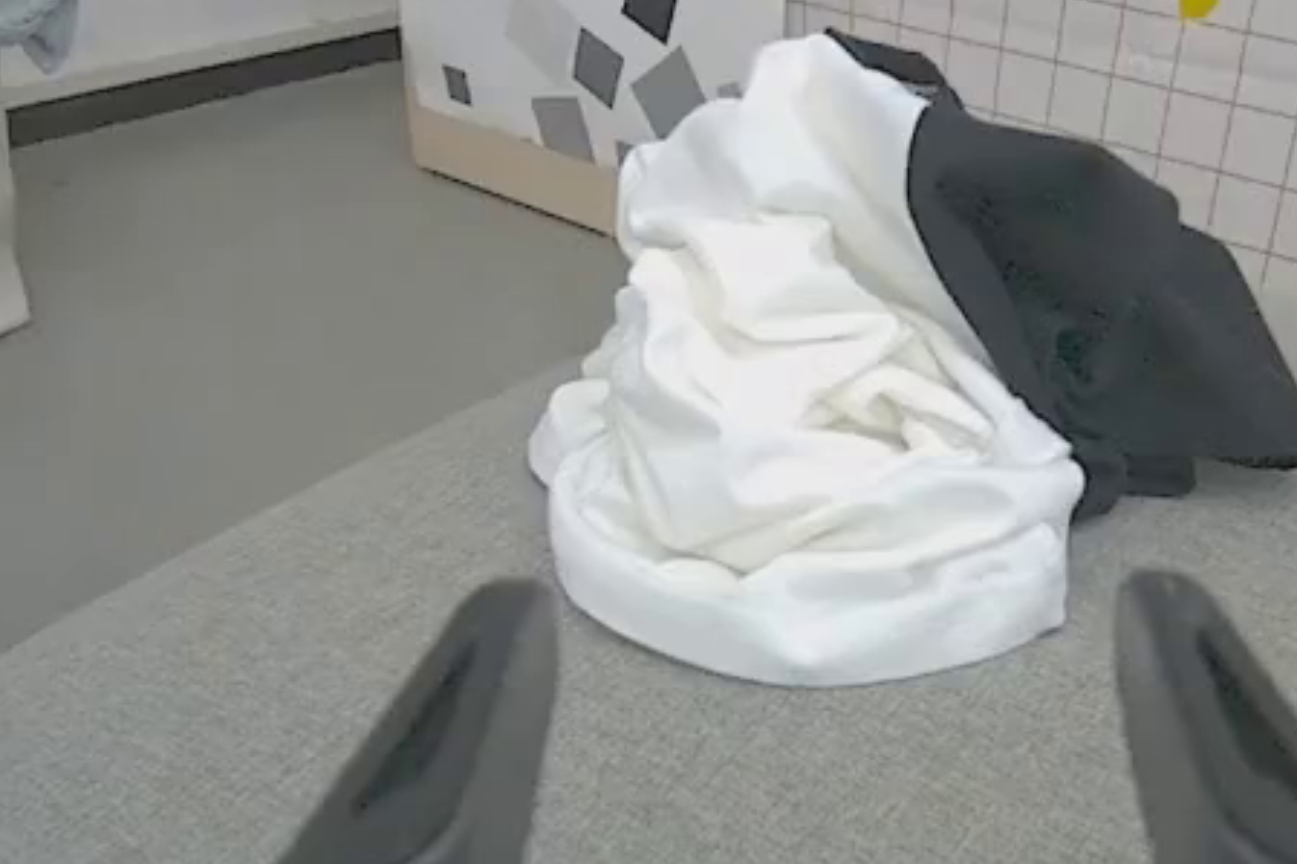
- Could you tell me the width of the white fabric located at (818,489)?
- 0.110 m
- Give me the depth of the garment located at (1099,293).
- 0.375 m
- Tell me the distance from the camera to the white fabric located at (818,489).
- 0.336 m
- Between the garment located at (1099,293) and the white fabric located at (818,489), how far is it?
- 0.099 m
